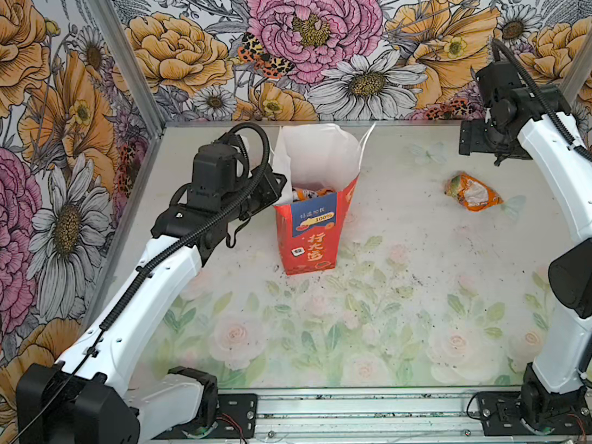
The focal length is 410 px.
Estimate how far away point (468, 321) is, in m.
0.872
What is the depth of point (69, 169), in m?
0.874
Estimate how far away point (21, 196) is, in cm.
74.1
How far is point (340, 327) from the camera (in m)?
0.864
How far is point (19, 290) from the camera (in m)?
0.734
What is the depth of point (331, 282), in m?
0.923
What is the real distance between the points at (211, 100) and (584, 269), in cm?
103.4
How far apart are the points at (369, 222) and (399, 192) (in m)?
0.125
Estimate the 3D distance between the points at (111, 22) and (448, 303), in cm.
101.1
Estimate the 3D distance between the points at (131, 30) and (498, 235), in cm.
104.6
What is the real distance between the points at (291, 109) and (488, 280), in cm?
71.3
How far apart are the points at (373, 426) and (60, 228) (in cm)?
72.4
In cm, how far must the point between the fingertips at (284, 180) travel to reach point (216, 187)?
21.7
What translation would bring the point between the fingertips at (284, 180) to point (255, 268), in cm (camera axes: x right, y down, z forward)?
-8.5, 20.7, 14.7
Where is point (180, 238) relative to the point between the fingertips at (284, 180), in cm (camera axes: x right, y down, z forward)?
-9.9, 6.1, -26.6
